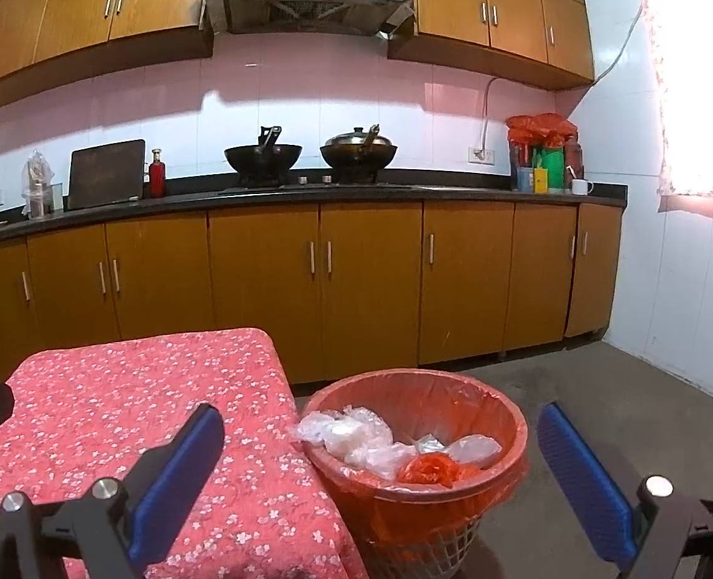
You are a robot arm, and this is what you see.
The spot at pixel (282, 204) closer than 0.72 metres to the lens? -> No
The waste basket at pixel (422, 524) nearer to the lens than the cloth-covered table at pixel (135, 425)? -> Yes
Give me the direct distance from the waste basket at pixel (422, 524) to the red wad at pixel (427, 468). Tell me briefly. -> I'd say 0.06 metres.
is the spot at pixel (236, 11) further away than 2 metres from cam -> No
